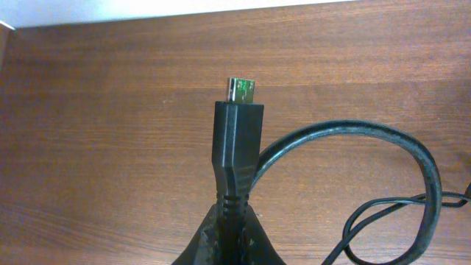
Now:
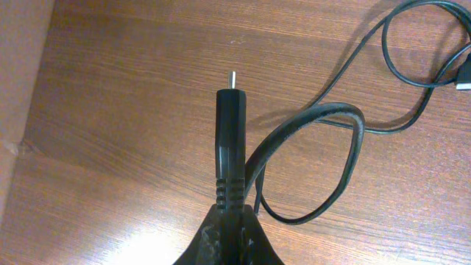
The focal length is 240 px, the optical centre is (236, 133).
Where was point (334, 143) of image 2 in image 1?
[267, 177]
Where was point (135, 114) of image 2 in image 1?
[82, 182]
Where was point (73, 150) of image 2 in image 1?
[20, 231]
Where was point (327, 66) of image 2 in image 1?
hidden
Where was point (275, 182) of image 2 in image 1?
hidden
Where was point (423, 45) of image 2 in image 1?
[323, 79]
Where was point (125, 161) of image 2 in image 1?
[76, 231]
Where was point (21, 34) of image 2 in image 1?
out of view
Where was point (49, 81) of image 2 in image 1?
out of view
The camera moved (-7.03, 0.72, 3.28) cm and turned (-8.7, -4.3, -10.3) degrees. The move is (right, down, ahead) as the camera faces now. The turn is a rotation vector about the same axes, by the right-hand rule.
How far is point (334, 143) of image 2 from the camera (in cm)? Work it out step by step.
Same point in image 1: (267, 177)
Lens distortion: small
Corrected for the turn = (267, 177) rotated by (8.7, 4.3, 10.3) degrees = (280, 147)
Shift in x = 280 - 334 = -54 px
Pixels from centre = 280 - 236 = 44 px
Depth = (focal length * move right - pixels from centre * move ahead) / shift = (240 * (-7.03) - 44 * 3.28) / (-54) = (-1687.2 - 144.32) / (-54) = -1831.52 / (-54) = 33.9 cm
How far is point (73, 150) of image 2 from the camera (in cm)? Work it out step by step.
Same point in image 1: (20, 231)
Lens distortion: small
Corrected for the turn = (20, 231) rotated by (8.7, 4.3, 10.3) degrees = (48, 152)
Shift in x = 48 - 73 = -25 px
Pixels from centre = 48 - 236 = -188 px
Depth = (focal length * move right - pixels from centre * move ahead) / shift = (240 * (-7.03) - (-188) * 3.28) / (-25) = (-1687.2 - (-616.64)) / (-25) = -1070.56 / (-25) = 42.8 cm
